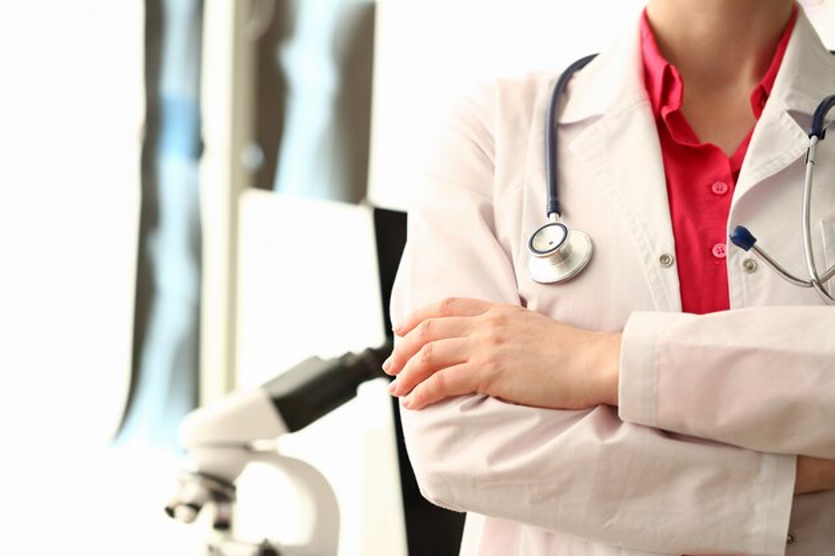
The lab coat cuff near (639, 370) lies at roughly 101.5 cm from the camera.
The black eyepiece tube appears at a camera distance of 135.6 cm.
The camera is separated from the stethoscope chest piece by 108.3 cm.
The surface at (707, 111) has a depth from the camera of 116.3 cm.
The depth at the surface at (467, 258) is 112.9 cm.
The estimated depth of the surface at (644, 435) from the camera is 101.6 cm.
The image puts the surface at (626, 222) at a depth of 110.2 cm.
